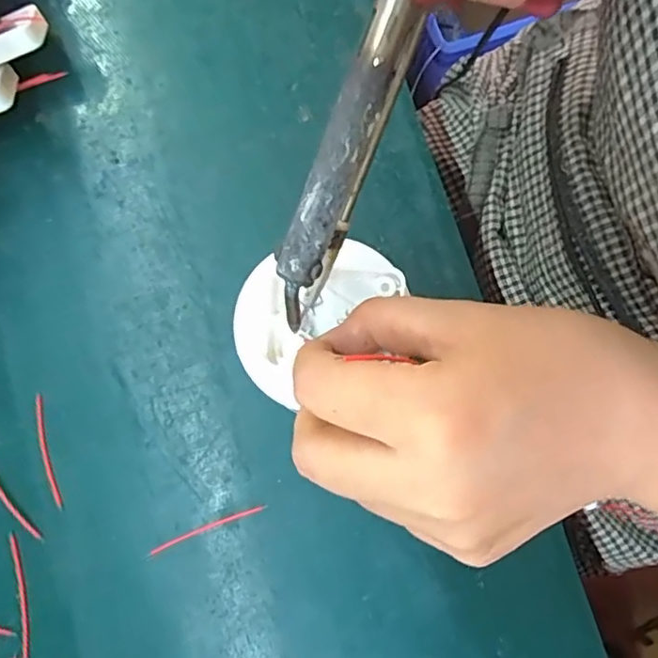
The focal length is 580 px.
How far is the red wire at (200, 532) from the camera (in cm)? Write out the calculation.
Edge pixels: (149, 553), (264, 505)
True size ≈ 5.7 cm
Size in pixels = √((264 − 149)² + (553 − 505)²) = 125 px
Depth = focal length × true size ÷ size in pixels = 580 × 5.7 ÷ 125 = 26.4 cm
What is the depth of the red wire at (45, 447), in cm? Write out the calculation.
Edge pixels: (35, 395), (57, 507)
True size ≈ 5.3 cm
Size in pixels = √((57 − 35)² + (507 − 395)²) = 114 px
Depth = focal length × true size ÷ size in pixels = 580 × 5.3 ÷ 114 = 27.0 cm
